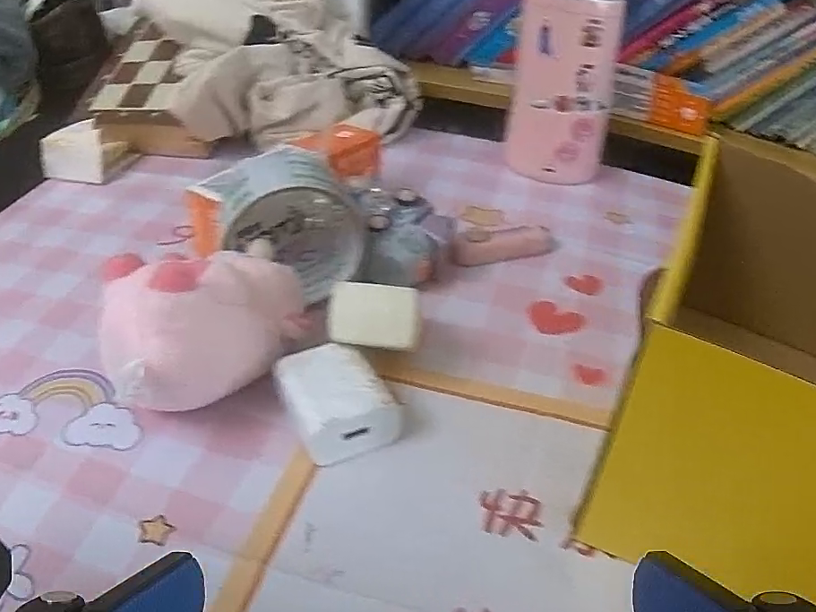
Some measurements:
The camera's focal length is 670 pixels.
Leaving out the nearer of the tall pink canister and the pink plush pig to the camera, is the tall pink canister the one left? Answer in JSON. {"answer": "yes"}
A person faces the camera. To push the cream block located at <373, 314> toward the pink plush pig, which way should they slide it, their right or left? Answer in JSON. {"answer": "right"}
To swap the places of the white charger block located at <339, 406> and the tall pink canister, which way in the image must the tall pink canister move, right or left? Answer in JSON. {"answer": "left"}
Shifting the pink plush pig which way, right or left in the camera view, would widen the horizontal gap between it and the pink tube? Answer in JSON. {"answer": "left"}
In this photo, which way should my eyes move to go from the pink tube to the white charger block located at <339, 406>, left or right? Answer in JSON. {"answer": "left"}
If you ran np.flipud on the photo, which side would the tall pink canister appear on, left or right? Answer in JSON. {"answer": "right"}
